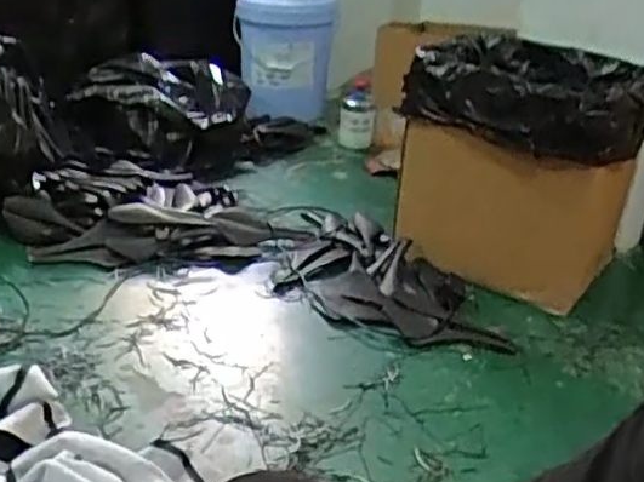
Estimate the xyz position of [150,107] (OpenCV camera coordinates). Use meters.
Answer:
(-0.476, -0.374, 2.166)

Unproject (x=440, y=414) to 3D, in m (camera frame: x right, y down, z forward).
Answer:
(0.182, 0.270, 1.272)

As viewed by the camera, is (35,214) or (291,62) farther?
(291,62)

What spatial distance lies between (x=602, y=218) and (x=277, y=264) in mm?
643

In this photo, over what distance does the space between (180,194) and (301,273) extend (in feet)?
1.312

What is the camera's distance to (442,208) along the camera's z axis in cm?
160.0

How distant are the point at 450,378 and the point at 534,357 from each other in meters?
0.181

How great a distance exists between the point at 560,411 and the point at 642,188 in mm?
646

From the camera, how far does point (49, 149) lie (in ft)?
5.957

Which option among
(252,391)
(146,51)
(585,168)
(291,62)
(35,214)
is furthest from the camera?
(291,62)

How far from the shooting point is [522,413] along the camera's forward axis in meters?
1.288

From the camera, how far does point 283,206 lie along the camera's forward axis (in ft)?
6.481

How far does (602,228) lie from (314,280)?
57.2cm

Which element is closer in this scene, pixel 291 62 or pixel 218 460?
pixel 218 460

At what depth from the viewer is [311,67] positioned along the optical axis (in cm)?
261.3

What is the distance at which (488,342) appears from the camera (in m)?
1.470

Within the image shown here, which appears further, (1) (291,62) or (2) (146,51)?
(1) (291,62)

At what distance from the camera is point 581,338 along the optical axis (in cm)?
151.7

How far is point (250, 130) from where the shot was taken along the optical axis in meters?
2.280

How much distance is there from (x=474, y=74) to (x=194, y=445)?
33.77 inches

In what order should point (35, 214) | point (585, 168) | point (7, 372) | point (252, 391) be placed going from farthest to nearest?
point (35, 214) → point (585, 168) → point (252, 391) → point (7, 372)

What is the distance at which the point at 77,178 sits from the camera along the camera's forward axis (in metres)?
1.706

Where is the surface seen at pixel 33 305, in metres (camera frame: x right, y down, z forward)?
(-0.541, 0.123, 1.438)
